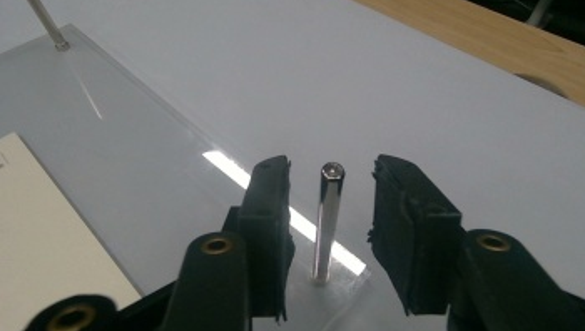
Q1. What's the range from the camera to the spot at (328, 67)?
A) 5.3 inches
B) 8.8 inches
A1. B

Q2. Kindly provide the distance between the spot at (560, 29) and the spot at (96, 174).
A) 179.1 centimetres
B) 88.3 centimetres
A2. A

